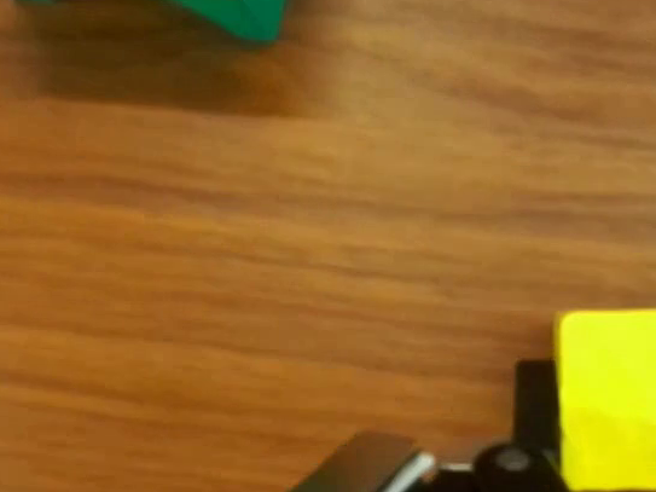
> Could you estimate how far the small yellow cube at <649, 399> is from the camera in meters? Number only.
0.143
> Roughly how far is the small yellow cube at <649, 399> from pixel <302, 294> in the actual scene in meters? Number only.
0.085
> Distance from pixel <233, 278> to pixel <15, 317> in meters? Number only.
0.051
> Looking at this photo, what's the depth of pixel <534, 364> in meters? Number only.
0.157
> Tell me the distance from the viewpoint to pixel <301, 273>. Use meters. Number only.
0.202
